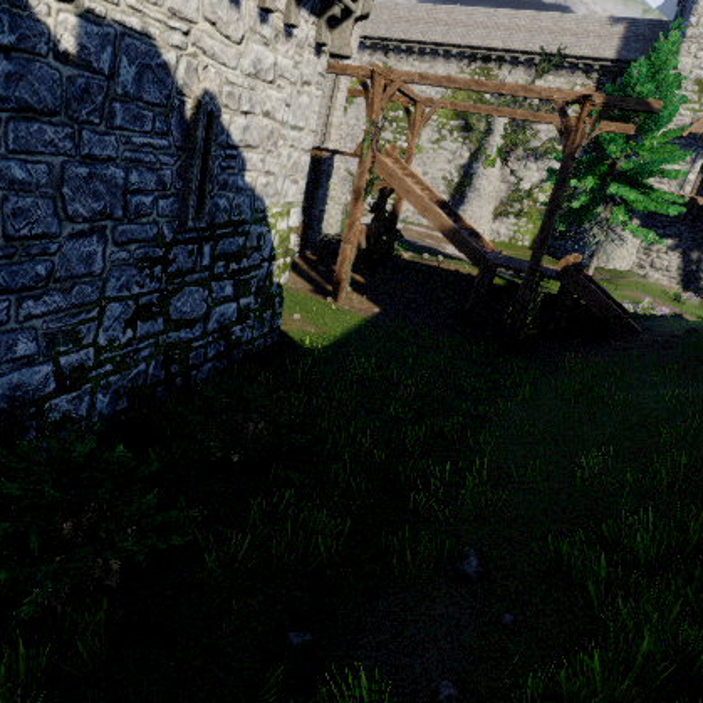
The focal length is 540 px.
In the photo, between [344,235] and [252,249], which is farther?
[344,235]

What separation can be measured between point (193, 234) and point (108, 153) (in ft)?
8.42

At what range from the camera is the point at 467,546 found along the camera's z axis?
7843 mm

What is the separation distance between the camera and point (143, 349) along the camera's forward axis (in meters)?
9.00

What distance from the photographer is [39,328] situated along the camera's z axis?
22.0 ft

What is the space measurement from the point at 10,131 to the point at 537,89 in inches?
586

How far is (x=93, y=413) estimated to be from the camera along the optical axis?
326 inches

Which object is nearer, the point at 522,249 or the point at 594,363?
the point at 594,363

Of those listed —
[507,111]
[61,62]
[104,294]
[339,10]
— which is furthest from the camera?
[507,111]

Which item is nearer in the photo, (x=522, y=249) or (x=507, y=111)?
(x=507, y=111)

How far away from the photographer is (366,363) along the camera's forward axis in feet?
45.2

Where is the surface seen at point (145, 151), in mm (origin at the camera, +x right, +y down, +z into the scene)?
(-3086, -2967, 7531)

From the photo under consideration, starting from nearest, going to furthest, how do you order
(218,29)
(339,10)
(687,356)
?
(218,29) < (339,10) < (687,356)

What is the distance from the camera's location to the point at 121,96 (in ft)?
22.3

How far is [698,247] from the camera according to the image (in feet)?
124

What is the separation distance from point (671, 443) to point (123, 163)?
401 inches

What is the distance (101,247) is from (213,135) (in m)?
2.92

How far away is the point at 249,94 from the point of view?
959cm

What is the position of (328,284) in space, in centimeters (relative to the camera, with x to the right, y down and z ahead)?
(-105, -270, 2143)

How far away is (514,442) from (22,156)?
9.65 meters

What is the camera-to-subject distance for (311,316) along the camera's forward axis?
17.3 metres

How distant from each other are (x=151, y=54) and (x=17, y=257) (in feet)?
11.3

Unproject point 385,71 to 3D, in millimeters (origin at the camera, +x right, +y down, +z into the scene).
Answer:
(992, -9019, 17140)
